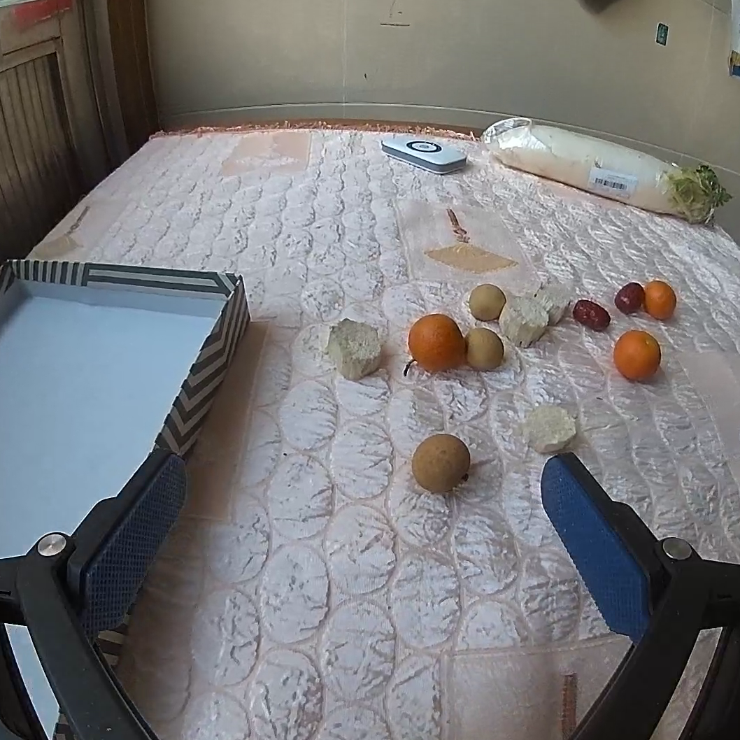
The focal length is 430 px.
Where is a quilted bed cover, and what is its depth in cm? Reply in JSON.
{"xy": [331, 627], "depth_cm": 14.6}
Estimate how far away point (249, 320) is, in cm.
26.5
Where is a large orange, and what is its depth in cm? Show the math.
Position in the image: (436, 342)
Opposite edges: (429, 314), (443, 370)
Span in pixels = √((443 - 429)² + (370 - 314)²) = 58 px
True span ≈ 3.2 cm
Depth = focal length × true span / span in pixels = 430 × 3.2 / 58 = 23.7 cm
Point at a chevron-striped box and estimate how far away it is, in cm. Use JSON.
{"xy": [28, 415], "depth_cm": 20.3}
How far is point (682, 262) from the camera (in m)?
0.357
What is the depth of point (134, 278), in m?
0.256
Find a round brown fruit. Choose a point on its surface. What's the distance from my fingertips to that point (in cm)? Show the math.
Where the fingertips would meet: pixel (362, 452), depth ≈ 13.1 cm
Round brown fruit: pixel (440, 462), depth ≈ 18.1 cm
Forward = object depth - fingertip depth = 18.1 - 13.1 = 5.0 cm
Right of the fingertips ≈ 3.4 cm
Down from the fingertips ≈ 1.8 cm
Total distance = √(forward² + right² + down²) = √(5.0² + 3.4² + 1.8²) = 6.3 cm
